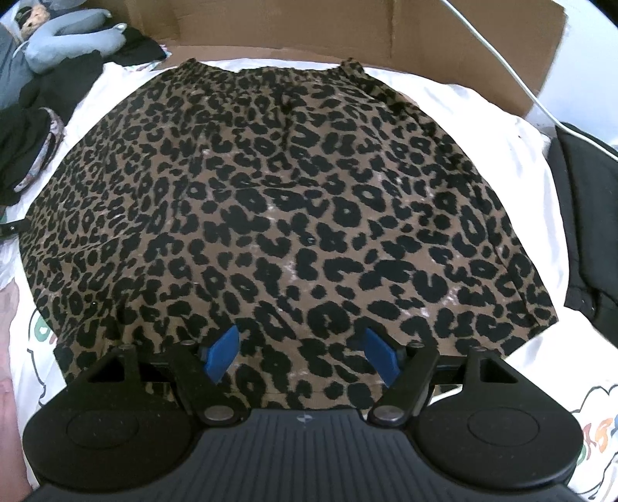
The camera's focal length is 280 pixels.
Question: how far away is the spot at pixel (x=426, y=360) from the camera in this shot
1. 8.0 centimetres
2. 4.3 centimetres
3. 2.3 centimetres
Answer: 1. 8.0 centimetres

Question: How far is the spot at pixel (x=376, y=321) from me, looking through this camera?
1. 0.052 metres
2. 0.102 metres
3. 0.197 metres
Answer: 3. 0.197 metres

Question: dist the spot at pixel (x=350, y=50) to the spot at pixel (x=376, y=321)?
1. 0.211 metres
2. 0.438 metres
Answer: 2. 0.438 metres

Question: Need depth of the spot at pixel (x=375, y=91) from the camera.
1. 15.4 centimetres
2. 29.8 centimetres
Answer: 2. 29.8 centimetres

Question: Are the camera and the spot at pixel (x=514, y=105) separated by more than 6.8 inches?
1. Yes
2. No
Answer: 1. Yes

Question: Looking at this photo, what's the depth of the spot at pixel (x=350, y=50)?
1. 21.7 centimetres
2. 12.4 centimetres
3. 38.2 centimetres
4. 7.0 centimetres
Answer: 3. 38.2 centimetres

